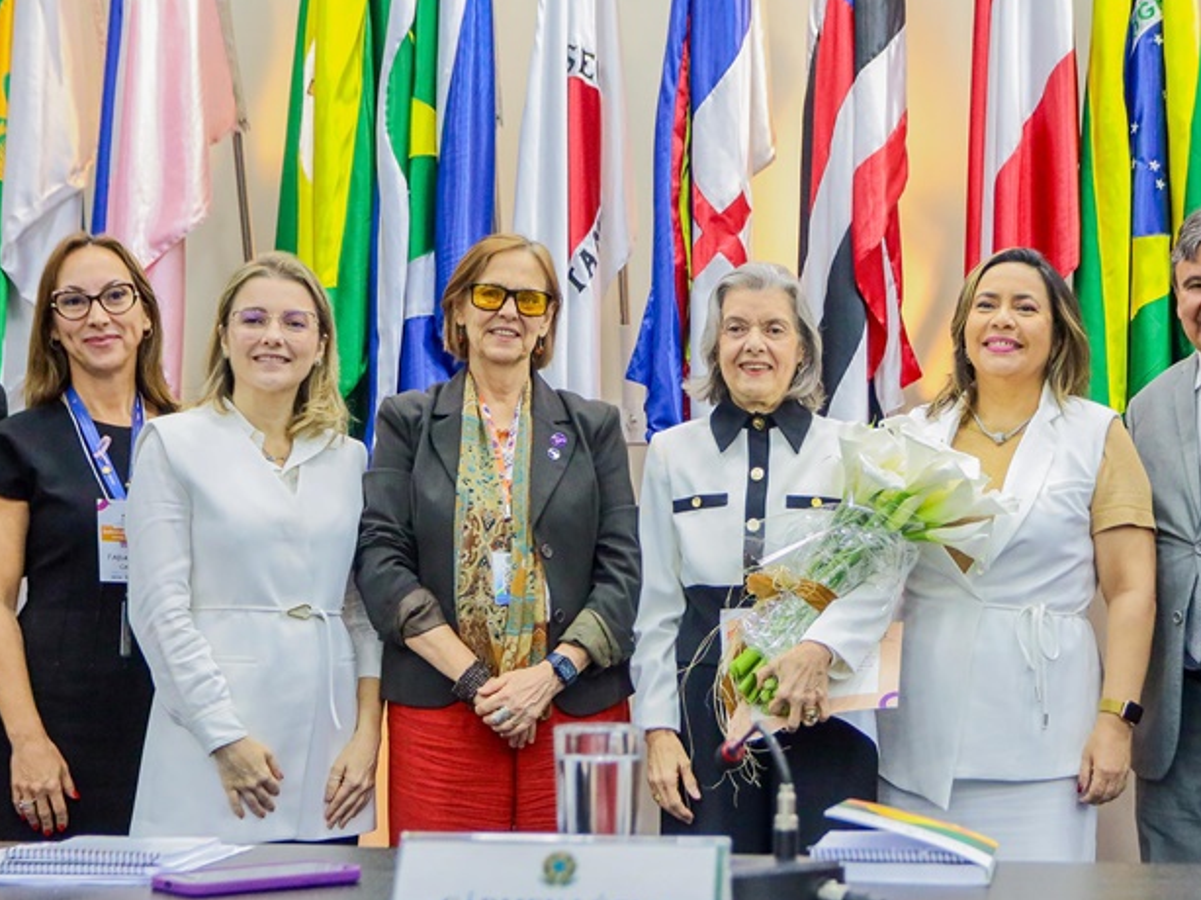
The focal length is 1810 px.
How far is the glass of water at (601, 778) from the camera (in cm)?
152.9
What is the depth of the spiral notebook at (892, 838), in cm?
177.6
